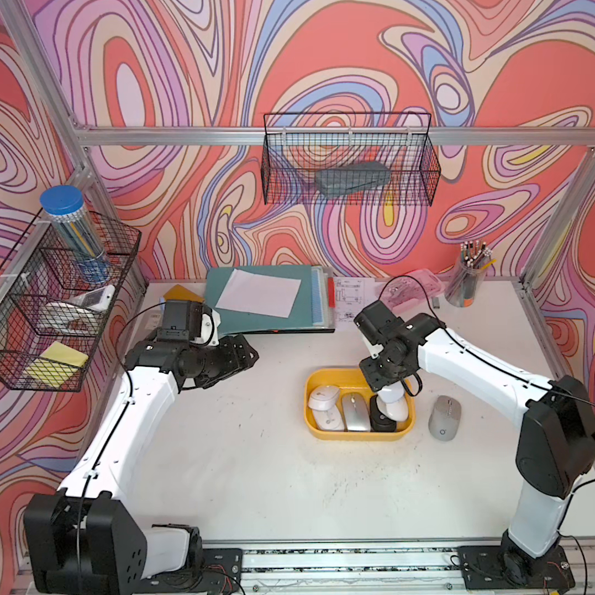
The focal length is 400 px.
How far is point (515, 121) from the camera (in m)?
0.92
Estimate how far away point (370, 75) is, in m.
0.85
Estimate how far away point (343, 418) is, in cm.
91.8
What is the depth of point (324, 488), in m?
0.85
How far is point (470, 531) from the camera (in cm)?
80.6
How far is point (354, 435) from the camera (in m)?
0.91
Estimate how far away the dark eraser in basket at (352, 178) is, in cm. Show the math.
Physical span: about 17.0 cm
Edge pixels: (315, 184), (390, 173)
Span in pixels = sqrt((390 - 315)^2 + (184 - 173)^2) = 76 px
Distance from the camera = focal length * physical span / span in pixels = 400 * 17.0 / 76 = 89.5 cm
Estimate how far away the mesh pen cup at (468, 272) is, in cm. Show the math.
Physical span: about 19.3 cm
Edge pixels: (457, 306), (478, 239)
Span in pixels = sqrt((478 - 457)^2 + (306 - 239)^2) = 70 px
Distance from the camera = focal length * physical span / span in pixels = 400 * 19.3 / 70 = 110.3 cm
